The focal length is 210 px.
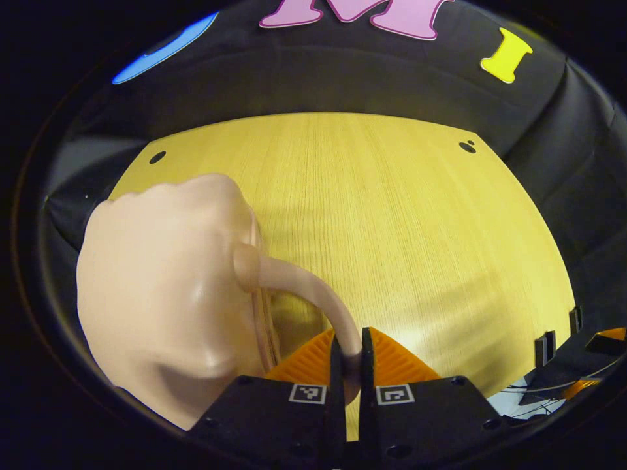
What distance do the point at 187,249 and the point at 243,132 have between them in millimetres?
444

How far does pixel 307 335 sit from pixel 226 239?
0.145 meters

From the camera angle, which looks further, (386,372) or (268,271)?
(268,271)

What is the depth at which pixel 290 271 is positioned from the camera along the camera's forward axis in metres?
0.134

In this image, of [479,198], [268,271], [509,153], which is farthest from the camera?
[509,153]

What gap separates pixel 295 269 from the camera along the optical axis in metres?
0.135

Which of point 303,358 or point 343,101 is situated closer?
point 303,358

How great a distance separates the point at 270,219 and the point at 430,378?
0.942 ft

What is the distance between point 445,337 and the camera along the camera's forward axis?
0.201 m

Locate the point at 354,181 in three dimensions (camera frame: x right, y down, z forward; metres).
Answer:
(0.068, -0.105, 0.347)

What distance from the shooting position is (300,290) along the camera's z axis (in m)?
0.128

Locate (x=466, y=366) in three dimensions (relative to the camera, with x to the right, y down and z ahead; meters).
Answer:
(0.186, 0.201, 0.170)

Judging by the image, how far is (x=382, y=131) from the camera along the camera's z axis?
1.450 ft

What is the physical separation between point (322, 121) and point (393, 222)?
35.8 cm

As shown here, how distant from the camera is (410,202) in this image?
320mm

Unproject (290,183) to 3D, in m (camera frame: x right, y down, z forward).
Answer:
(-0.041, -0.097, 0.347)

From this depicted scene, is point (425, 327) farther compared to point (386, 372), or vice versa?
point (425, 327)

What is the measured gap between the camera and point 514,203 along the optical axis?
1.050ft

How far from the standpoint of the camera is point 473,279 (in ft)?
0.787

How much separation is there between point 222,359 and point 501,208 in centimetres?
52.2

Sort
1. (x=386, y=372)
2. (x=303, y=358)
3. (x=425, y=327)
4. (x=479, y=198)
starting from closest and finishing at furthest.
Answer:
(x=386, y=372) → (x=303, y=358) → (x=425, y=327) → (x=479, y=198)

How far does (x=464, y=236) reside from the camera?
11.05 inches

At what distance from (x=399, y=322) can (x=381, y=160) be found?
1.087ft
